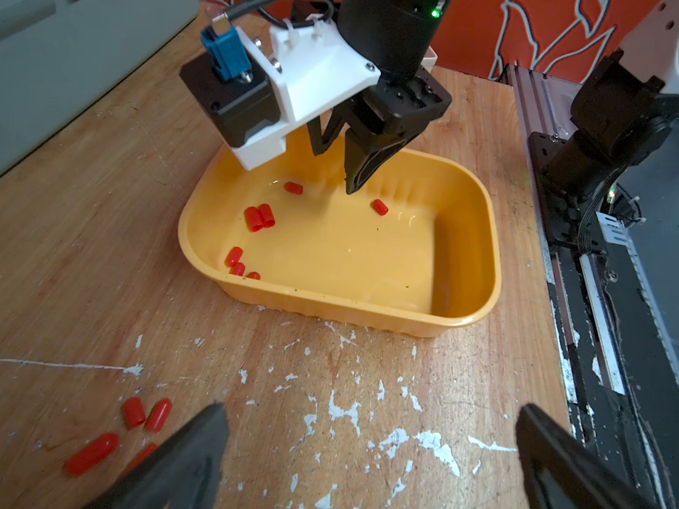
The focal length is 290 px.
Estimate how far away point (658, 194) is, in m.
0.427
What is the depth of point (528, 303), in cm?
29.9
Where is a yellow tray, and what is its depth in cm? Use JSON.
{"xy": [402, 272], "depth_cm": 29.2}
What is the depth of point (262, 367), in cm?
22.8
